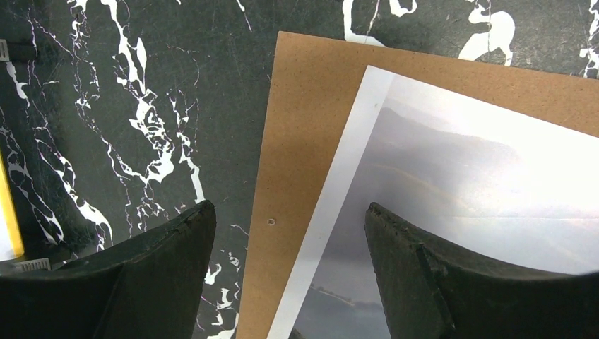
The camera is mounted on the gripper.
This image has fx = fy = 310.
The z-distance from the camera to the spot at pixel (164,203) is 8 in.
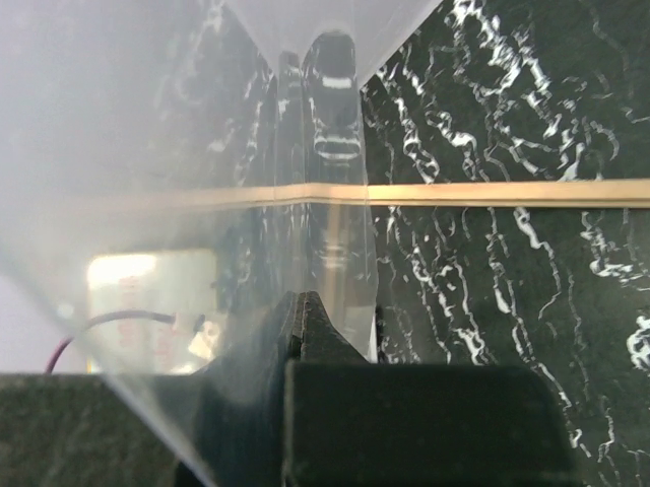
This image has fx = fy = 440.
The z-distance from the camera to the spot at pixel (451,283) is 20 in.
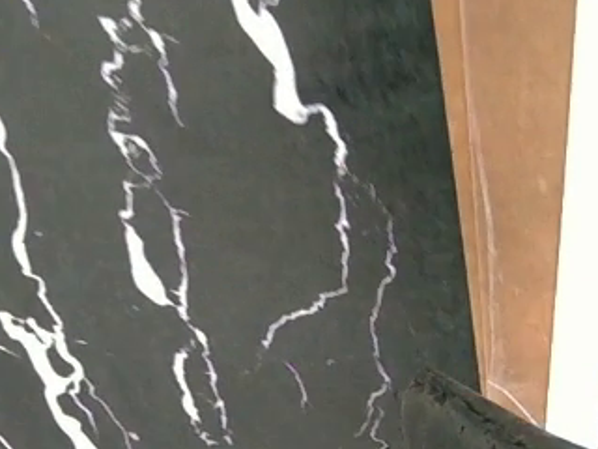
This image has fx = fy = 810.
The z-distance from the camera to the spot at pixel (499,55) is 7 in.
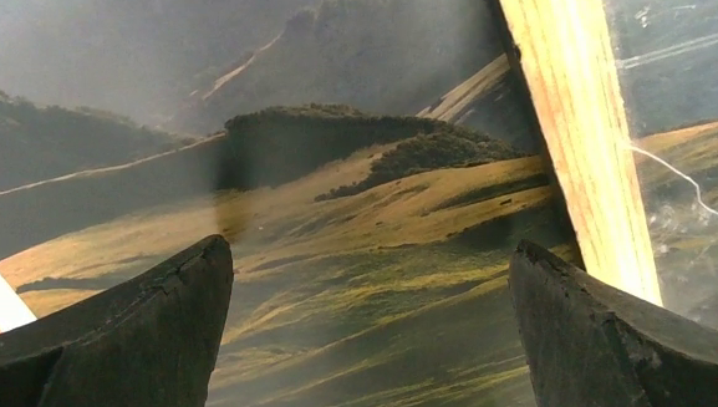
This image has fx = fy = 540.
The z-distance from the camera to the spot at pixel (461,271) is 6 in.
